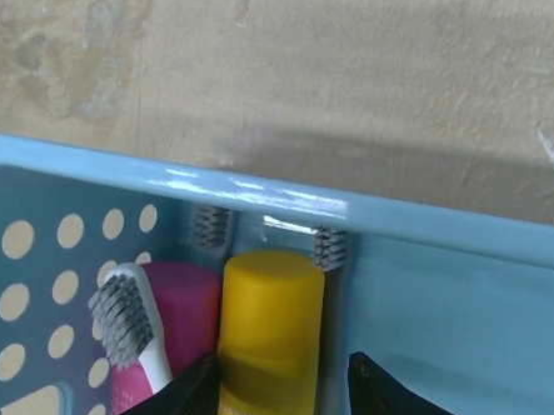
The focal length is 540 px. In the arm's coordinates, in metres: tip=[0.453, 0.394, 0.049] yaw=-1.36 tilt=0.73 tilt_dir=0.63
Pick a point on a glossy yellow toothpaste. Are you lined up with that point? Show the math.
Glossy yellow toothpaste: at (271, 293)
Going straight down, the gripper lands at: (283, 357)
Error right in the picture ≈ -0.001 m
Error up in the picture ≈ 0.019 m
Picture right, in the arm's axes = (cos(yaw), sin(yaw)) = (cos(-1.36), sin(-1.36)) = (0.209, -0.978)
Picture up, in the arm's axes = (-sin(yaw), cos(yaw)) = (0.978, 0.209)
Move = error right * picture right + error up * picture up = -0.001 * (0.209, -0.978) + 0.019 * (0.978, 0.209) = (0.018, 0.005) m
Target = tip + move = (0.453, 0.394) + (0.018, 0.005) = (0.471, 0.399) m
Distance to move = sqrt(0.018^2 + 0.005^2) = 0.019 m
Lined up (within 0.02 m)? 0.019 < 0.02, so yes
